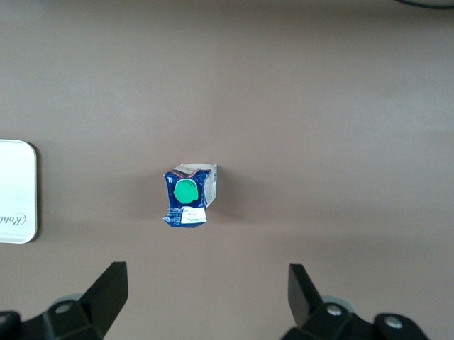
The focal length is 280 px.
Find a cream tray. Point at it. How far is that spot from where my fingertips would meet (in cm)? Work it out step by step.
Where the fingertips would meet: at (210, 270), depth ~ 16.4 cm
Cream tray: at (16, 191), depth ~ 56.9 cm
Forward = object depth - fingertip depth = 56.9 - 16.4 = 40.5 cm
Right of the fingertips ~ -43.3 cm
Down from the fingertips ~ -1.7 cm
Total distance = sqrt(forward**2 + right**2 + down**2) = sqrt(40.5**2 + (-43.3)**2 + (-1.7)**2) = 59.3 cm
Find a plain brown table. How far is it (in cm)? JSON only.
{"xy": [319, 106], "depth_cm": 55.6}
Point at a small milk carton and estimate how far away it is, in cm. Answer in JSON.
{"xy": [186, 199], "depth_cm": 38.8}
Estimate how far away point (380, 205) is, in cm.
57.4
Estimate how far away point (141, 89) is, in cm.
55.6
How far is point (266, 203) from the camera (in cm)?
57.7
